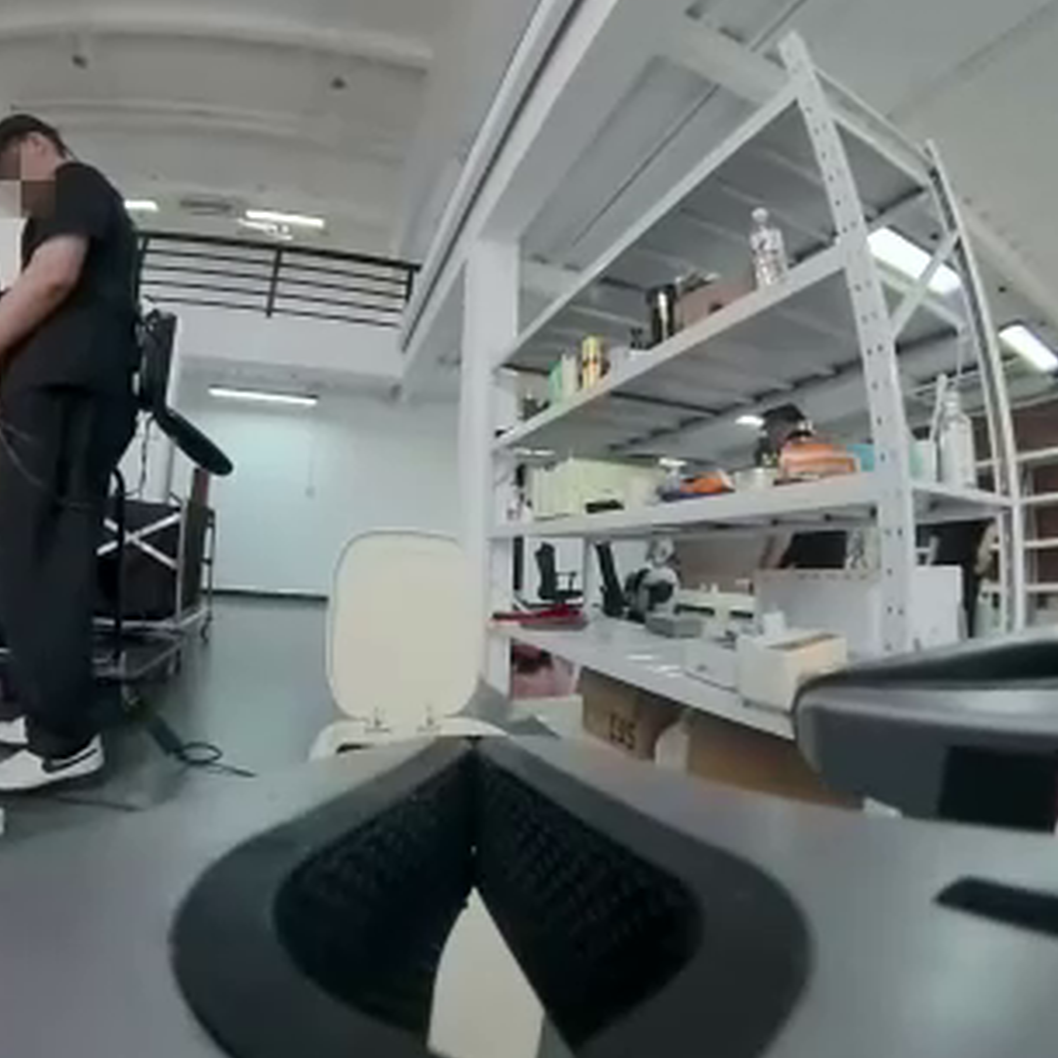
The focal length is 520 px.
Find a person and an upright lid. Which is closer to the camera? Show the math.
Person: pixel (64, 487), depth ≈ 105.4 cm
Upright lid: pixel (400, 629), depth ≈ 61.3 cm
Depths: 61.3 < 105.4
Closer to the camera: upright lid
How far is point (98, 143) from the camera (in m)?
5.10
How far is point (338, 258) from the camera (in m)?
4.71
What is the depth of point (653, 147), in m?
2.16
